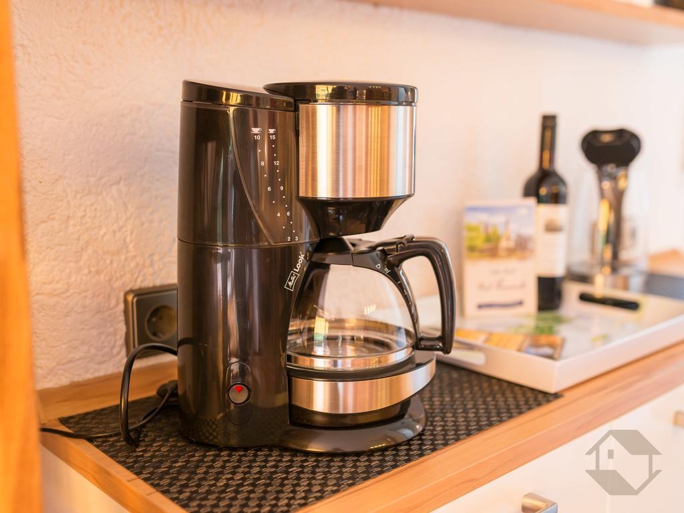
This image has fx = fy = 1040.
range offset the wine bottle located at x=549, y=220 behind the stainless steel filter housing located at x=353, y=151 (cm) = 54.9
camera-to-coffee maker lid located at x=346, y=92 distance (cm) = 98.6
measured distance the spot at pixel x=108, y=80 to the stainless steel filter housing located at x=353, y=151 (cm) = 34.0
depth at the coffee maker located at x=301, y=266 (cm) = 103.2
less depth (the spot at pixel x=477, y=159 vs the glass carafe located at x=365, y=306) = glass carafe located at x=365, y=306
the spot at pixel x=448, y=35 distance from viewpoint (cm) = 156.1
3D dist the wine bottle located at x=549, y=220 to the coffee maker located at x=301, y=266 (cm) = 62.4
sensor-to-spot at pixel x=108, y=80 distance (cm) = 117.2
